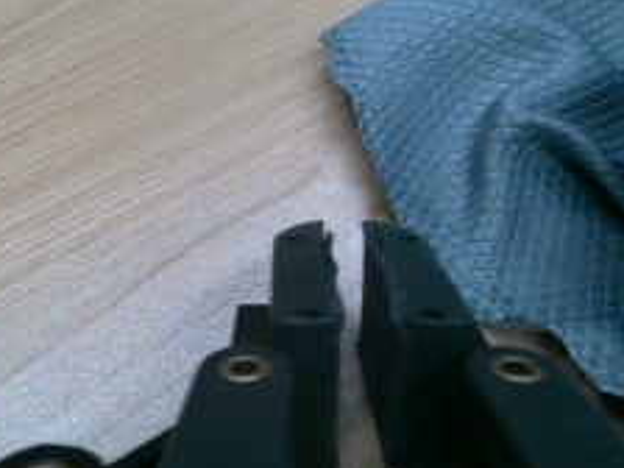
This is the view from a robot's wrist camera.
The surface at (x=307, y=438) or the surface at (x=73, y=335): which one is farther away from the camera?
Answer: surface at (x=73, y=335)
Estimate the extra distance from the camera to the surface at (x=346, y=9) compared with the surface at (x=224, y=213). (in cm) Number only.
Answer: 3.2
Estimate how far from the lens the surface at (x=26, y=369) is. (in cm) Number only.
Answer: 10.7
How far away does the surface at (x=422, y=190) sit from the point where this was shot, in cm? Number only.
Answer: 10.9
